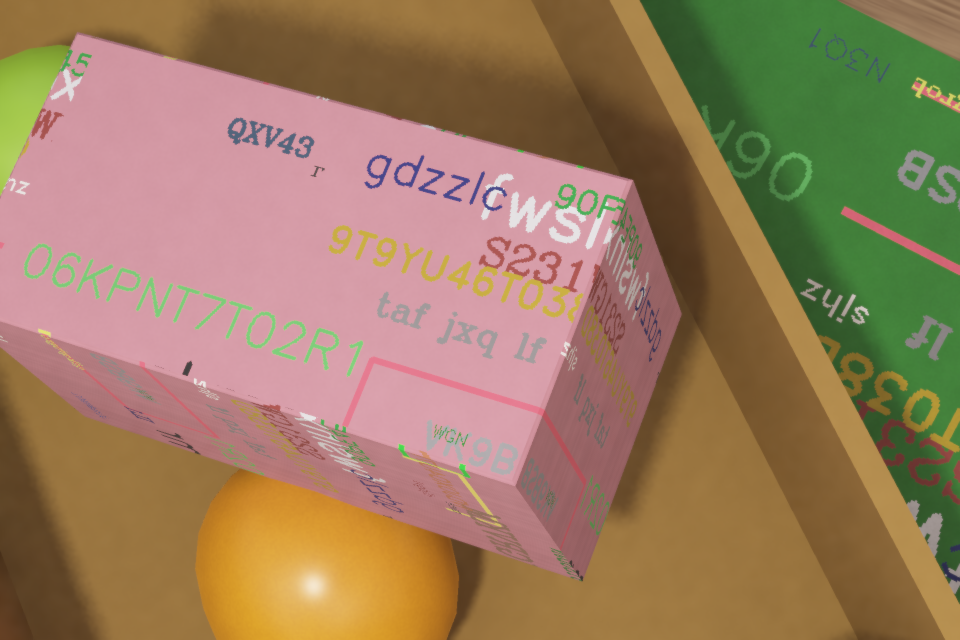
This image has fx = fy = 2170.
Seen from the camera, the box at (336, 298) lies at a depth of 17 inches.
Seen from the camera, point (791, 470) lies at a depth of 21 inches.
Seen from the camera, point (3, 165) lies at a depth of 20 inches.
Seen from the camera, point (509, 303) lies at a depth of 16 inches.
Seen from the camera, point (849, 336) lies at a depth of 22 inches.
Seen from the camera, point (611, 88) lies at a depth of 22 inches.
The 3D distance between point (383, 351) and point (849, 336) comes to 8 inches.
